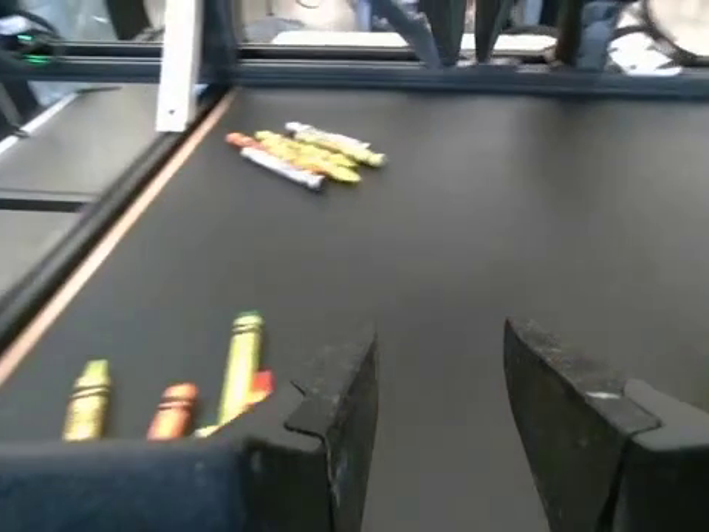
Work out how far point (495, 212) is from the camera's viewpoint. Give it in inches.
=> It's about 12.2 in away.
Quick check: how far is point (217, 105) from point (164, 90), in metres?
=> roughly 0.054 m
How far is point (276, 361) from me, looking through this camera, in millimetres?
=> 228 mm from the camera.
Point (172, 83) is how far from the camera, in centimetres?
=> The camera is 42.8 cm from point (172, 83).
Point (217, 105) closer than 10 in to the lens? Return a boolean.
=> false
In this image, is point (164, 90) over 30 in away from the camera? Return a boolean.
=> false
